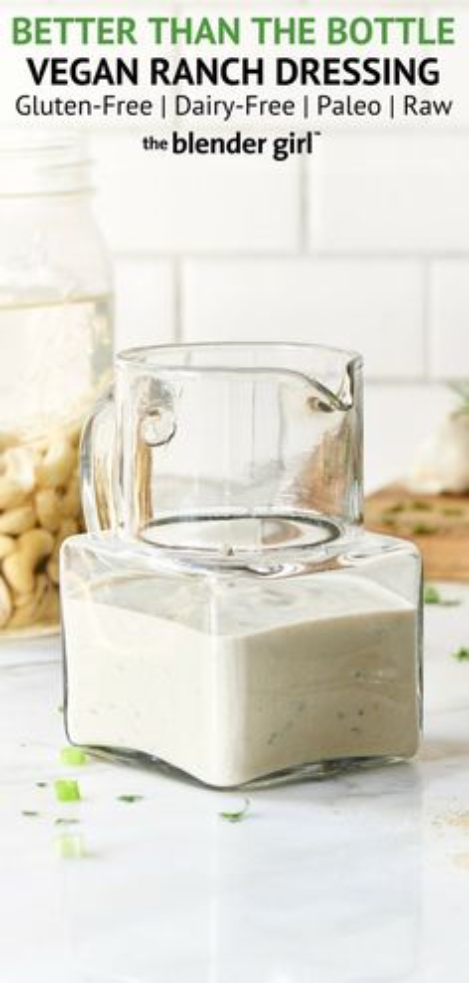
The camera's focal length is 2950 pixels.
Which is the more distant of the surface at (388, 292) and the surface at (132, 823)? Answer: surface at (388, 292)
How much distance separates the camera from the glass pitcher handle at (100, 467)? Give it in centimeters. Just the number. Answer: 82.6
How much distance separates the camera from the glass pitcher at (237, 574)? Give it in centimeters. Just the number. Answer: 73.9
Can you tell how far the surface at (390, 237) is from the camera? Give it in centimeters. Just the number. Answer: 122.6
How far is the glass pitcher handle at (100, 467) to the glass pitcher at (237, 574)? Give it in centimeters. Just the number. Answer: 9.8
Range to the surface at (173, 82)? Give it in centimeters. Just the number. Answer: 123.0
